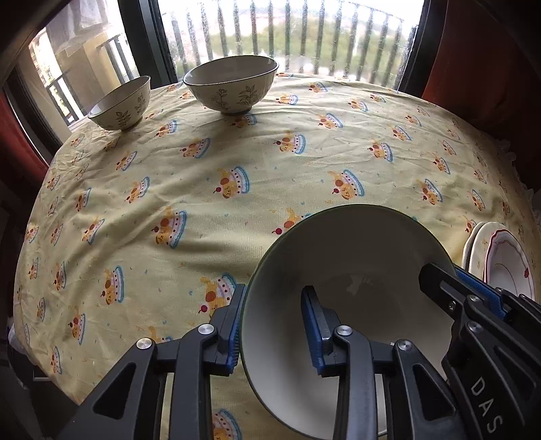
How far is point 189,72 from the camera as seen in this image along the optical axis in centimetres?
21.0

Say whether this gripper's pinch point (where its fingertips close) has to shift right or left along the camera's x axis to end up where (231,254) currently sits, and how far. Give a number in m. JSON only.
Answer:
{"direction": "left", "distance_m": 0.034}

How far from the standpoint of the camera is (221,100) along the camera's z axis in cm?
20.5

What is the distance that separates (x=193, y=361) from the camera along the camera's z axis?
0.187 feet

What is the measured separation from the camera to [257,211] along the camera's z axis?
0.19m

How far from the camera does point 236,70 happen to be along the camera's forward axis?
0.790ft

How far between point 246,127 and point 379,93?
0.975 ft

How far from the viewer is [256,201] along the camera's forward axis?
0.19 meters

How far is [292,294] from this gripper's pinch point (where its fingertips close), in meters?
0.03

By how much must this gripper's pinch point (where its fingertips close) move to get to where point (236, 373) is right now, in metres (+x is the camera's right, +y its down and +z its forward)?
(-0.027, 0.070, 0.002)

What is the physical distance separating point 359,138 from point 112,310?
1.141 feet

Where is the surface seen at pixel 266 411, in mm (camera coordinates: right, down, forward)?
(-4, 135, 119)

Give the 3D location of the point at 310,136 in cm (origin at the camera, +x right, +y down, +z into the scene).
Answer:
(4.8, -12.5, 23.5)

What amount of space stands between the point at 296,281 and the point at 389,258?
0.06 meters

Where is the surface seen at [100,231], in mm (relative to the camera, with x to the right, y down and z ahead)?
(-192, -6, 175)

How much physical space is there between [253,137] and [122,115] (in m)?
0.22

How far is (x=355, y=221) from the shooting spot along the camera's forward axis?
109 millimetres

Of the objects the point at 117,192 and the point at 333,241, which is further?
the point at 117,192

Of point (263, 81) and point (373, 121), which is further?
point (373, 121)

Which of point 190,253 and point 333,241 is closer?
point 333,241

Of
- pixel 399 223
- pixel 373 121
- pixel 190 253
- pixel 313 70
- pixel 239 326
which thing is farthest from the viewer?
pixel 313 70

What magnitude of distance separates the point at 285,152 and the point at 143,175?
0.18 metres

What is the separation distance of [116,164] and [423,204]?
1.360ft

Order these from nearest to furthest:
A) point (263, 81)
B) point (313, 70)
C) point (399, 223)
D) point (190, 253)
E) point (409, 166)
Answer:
point (399, 223)
point (190, 253)
point (263, 81)
point (409, 166)
point (313, 70)

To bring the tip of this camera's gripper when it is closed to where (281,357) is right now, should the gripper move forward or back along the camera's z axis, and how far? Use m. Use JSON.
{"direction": "back", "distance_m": 0.039}

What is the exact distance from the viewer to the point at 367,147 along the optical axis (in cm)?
22.9

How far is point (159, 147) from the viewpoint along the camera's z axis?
0.771 ft
